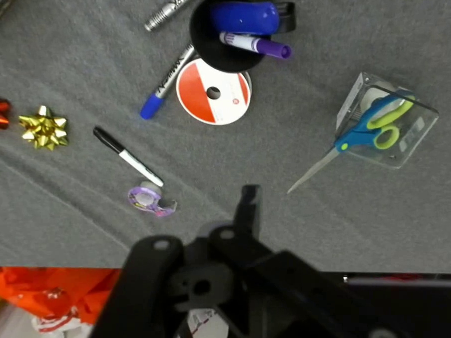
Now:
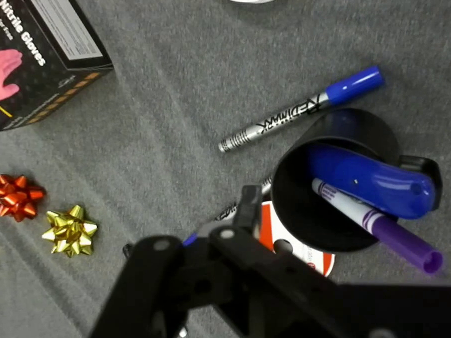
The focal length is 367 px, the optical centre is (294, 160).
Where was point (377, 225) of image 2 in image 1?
[259, 45]
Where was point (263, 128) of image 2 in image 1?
[174, 4]
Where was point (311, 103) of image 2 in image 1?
out of view
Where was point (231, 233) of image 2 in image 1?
on the gripper
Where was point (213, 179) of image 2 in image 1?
[148, 55]
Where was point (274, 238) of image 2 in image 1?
[205, 87]
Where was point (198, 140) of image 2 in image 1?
[127, 26]
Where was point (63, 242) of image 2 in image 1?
[43, 137]
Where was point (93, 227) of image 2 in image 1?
[63, 120]
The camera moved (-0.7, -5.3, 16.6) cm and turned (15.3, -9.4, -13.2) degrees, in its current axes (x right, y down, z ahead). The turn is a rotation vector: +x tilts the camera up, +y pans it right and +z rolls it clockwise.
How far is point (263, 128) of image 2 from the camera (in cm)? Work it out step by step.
In image 1: (174, 4)
Lens distortion: small
Corrected for the turn = (174, 4) rotated by (-15.3, 9.4, 13.2) degrees = (268, 99)
Parallax in y = 99 − 128 = -29 px
Pixels from centre = 99 − 160 = -61 px
Depth = (focal length × move down − pixels from centre × move ahead) ÷ parallax = (367 × (-5.3) − (-61) × 16.6) ÷ (-29) = (-1945.1 − (-1012.6)) ÷ (-29) = -932.5 ÷ (-29) = 32.2 cm
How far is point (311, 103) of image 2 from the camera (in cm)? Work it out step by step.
In image 1: out of view, so can't triangulate
Depth by eye ≈ 30.7 cm
